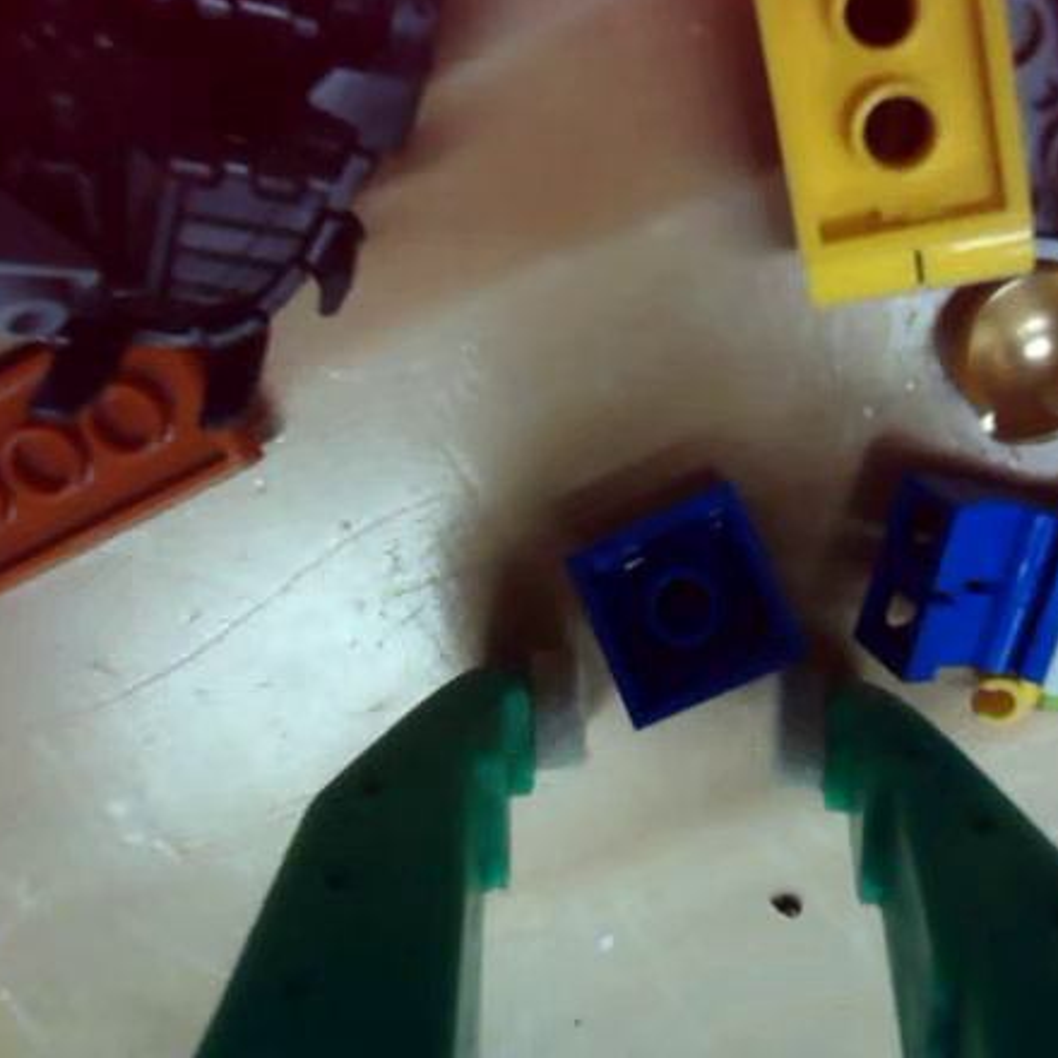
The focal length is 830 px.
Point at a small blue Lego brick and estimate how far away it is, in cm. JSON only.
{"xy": [688, 611], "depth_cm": 12.4}
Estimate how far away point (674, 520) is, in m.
0.118
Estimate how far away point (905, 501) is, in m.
0.120
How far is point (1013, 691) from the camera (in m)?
0.121
